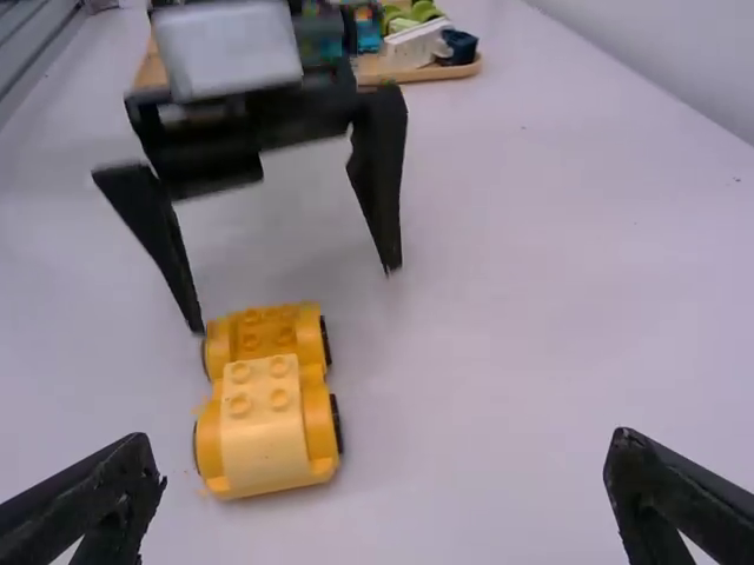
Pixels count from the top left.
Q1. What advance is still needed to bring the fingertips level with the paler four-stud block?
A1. About 7.3 cm along the axis.

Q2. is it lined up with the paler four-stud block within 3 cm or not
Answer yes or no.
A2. No.

